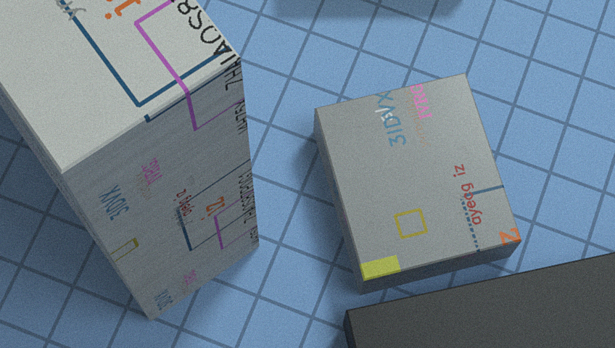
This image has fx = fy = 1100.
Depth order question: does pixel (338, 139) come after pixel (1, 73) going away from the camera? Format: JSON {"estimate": true}
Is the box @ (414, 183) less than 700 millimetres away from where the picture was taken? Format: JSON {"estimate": true}
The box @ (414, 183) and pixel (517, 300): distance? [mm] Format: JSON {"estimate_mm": 69}
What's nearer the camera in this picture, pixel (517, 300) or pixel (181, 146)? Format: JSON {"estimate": "pixel (181, 146)"}
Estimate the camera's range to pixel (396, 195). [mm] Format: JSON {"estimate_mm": 493}
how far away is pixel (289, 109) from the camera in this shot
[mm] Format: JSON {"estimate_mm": 539}
